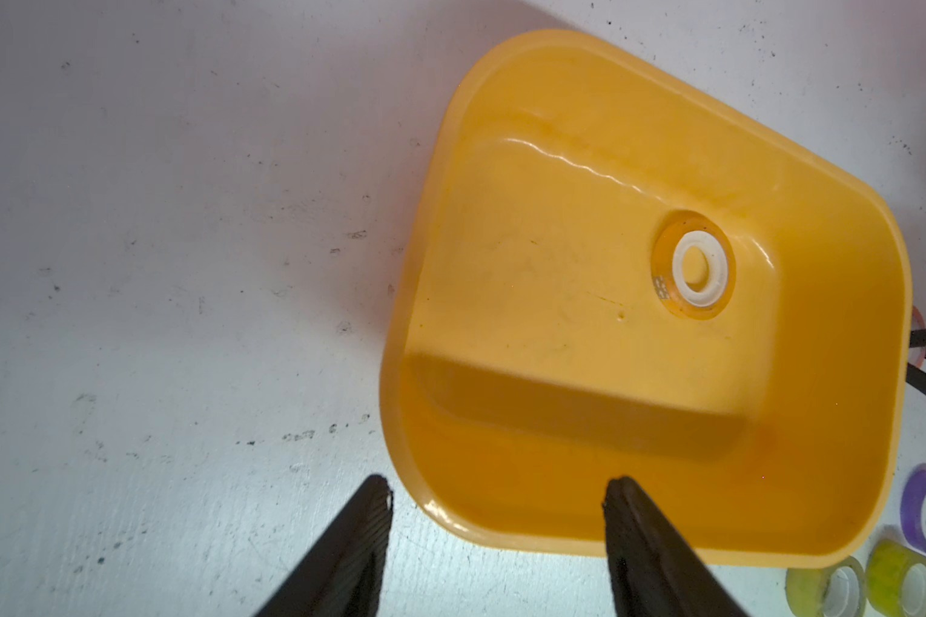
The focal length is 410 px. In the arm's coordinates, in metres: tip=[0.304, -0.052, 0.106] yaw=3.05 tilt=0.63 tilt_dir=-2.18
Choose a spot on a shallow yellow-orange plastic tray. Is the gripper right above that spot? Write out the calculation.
Shallow yellow-orange plastic tray: at (542, 290)
Going straight down, the gripper lands at: (423, 405)
Gap right in the image ≈ 0.060 m
Gap up in the image ≈ 0.050 m
Image right, in the arm's axes = (cos(yaw), sin(yaw)) = (cos(3.05), sin(3.05)) = (-0.996, 0.091)
Image up, in the arm's axes = (-sin(yaw), cos(yaw)) = (-0.091, -0.996)
Move = gap right * image right + gap up * image up = 0.060 * (-0.996, 0.091) + 0.050 * (-0.091, -0.996) = (-0.064, -0.044) m
Goal = tip + move = (0.304, -0.052) + (-0.064, -0.044) = (0.240, -0.096) m
Length of the move = sqrt((-0.064)^2 + (-0.044)^2) = 0.078 m
Lined up (within 0.02 m)? 0.078 >= 0.02, so no
